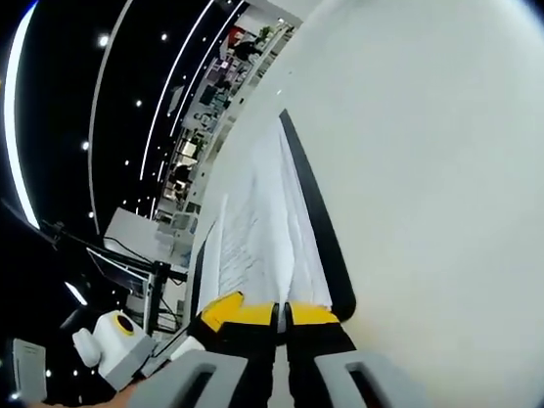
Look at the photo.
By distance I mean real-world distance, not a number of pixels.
spatial distance point <317, 98> to point <156, 368> ... 33 centimeters
estimated 3D distance, point <192, 275> to point <321, 328> ... 60 centimeters
which farther point <279, 249> or point <317, 98> ... Point <317, 98>
nearest pick (point <196, 198>, point <321, 328>) ... Point <321, 328>
deeper of point <156, 368> and point <192, 275> ... Point <192, 275>
3D distance between point <279, 249> and point <245, 56> ... 448 centimeters
point <245, 56> z-depth ... 340 centimeters
